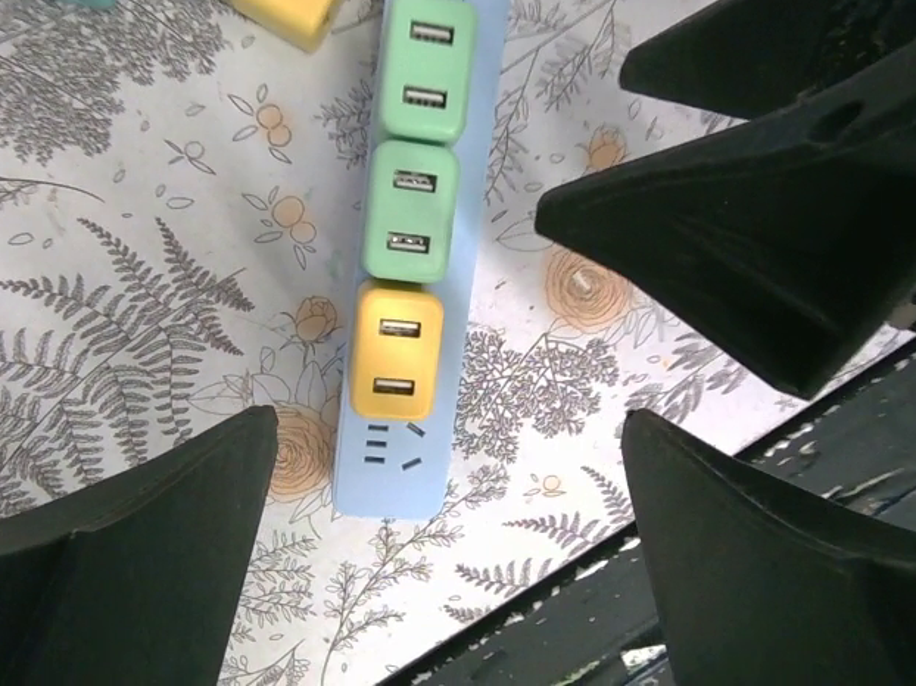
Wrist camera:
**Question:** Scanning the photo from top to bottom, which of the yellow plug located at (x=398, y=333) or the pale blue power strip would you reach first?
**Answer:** The yellow plug.

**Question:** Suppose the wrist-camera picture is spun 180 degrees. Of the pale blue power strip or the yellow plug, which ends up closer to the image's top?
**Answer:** The pale blue power strip.

